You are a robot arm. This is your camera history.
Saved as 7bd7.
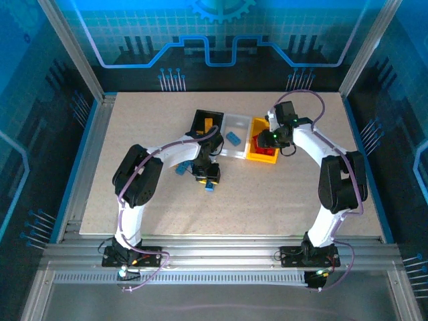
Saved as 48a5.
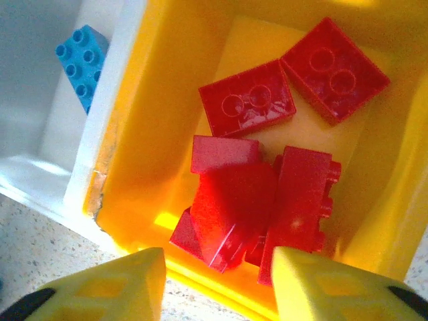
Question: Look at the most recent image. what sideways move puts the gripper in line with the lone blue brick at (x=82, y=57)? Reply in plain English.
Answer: For the lone blue brick at (x=82, y=57): 0.092m to the left.

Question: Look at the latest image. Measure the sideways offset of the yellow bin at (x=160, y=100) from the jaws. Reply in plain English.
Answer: It's 0.027m to the left.

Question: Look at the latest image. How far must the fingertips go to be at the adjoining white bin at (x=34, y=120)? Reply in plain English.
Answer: The adjoining white bin at (x=34, y=120) is 0.183m away.

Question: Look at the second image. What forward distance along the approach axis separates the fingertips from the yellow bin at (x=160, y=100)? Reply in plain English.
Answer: 0.054m in the pointing direction.

